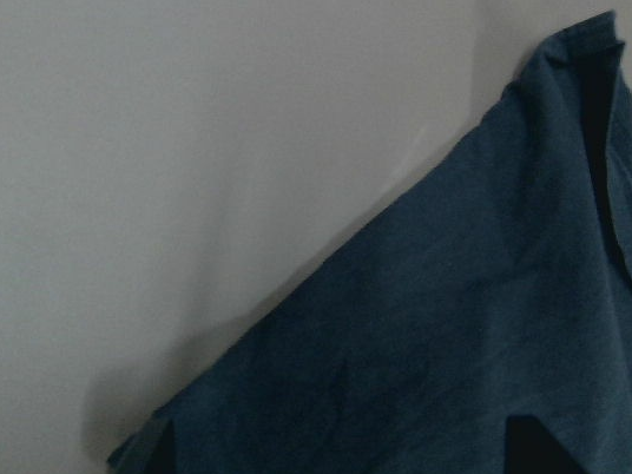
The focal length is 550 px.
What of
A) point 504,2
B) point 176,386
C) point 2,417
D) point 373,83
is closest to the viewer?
point 2,417

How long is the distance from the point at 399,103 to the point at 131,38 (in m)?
0.141

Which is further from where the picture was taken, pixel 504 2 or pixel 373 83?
pixel 504 2

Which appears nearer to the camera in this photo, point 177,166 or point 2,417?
point 2,417

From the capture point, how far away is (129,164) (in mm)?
231

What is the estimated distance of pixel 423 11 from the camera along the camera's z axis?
12.37 inches

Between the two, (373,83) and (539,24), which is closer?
(373,83)

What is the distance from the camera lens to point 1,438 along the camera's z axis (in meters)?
0.203

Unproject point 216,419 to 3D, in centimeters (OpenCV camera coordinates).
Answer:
(-4.4, 8.0, 24.1)

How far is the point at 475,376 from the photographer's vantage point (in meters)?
0.299

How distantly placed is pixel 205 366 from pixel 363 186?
0.387 ft

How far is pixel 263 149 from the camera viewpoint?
0.261 m

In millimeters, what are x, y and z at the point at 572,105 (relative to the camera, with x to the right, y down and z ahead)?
(158, -81, 343)

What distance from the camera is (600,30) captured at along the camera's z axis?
0.352m

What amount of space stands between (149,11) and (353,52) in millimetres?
105

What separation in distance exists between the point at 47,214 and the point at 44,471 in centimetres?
10.0

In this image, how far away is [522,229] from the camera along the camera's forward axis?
0.344 metres

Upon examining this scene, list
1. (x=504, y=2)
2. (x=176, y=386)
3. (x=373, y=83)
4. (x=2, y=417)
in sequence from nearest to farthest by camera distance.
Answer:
(x=2, y=417)
(x=176, y=386)
(x=373, y=83)
(x=504, y=2)

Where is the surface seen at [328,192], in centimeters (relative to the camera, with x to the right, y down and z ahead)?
(0.6, -2.2, 27.4)

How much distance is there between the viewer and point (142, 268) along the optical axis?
0.756 feet

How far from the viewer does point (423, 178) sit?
0.977 ft

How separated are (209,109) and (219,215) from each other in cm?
5.0

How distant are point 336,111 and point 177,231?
0.340 ft
